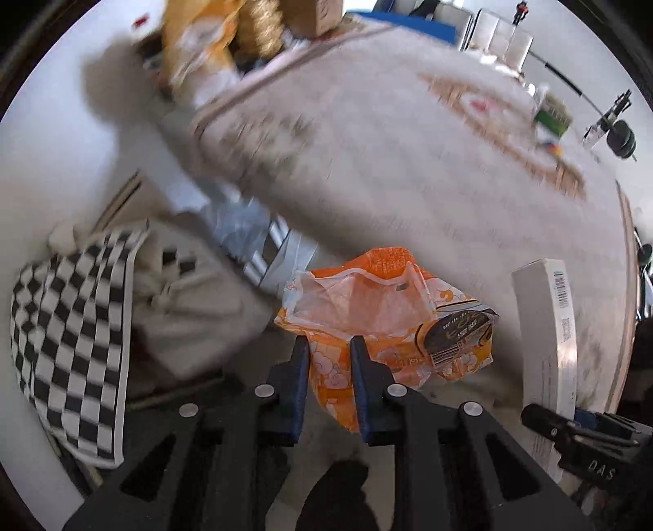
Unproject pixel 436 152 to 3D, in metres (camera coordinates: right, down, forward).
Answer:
(0.139, -0.158, 0.270)

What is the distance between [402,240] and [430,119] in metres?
0.215

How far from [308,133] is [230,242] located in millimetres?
714

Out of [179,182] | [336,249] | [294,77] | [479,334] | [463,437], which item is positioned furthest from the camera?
[179,182]

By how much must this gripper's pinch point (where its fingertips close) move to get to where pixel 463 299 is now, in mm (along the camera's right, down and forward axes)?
(85, -20, 9)

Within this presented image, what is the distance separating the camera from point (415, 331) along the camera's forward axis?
0.128 metres

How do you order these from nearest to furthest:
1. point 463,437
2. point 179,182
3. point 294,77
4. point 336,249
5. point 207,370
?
point 463,437 → point 336,249 → point 294,77 → point 207,370 → point 179,182

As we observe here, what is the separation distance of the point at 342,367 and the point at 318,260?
35.90 inches

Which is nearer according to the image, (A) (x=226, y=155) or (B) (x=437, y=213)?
(B) (x=437, y=213)

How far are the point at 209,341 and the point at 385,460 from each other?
80.8 cm

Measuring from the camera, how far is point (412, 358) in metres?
0.127

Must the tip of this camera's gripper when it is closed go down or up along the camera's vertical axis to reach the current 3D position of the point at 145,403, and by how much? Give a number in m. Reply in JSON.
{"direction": "down", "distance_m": 0.259}

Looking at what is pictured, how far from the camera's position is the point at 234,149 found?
280 mm

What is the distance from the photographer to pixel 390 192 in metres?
0.251

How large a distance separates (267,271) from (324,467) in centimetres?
83.4

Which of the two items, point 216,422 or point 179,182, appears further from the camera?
point 179,182

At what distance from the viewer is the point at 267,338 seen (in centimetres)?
94.1

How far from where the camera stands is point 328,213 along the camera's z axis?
0.255 meters

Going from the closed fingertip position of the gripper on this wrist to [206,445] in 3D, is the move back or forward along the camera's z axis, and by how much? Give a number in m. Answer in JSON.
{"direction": "back", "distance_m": 0.073}

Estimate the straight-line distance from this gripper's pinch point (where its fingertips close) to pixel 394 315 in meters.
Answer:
0.040

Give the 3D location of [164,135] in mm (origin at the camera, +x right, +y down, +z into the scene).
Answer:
(-408, -353, 455)

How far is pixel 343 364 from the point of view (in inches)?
4.69

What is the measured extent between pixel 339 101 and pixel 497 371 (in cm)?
41.4

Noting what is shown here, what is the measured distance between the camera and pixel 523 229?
24.0 cm

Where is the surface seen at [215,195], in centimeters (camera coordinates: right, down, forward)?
(-38.9, -28.1, 77.8)

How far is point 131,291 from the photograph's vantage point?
0.368m

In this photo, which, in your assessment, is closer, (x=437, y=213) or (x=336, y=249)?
(x=437, y=213)
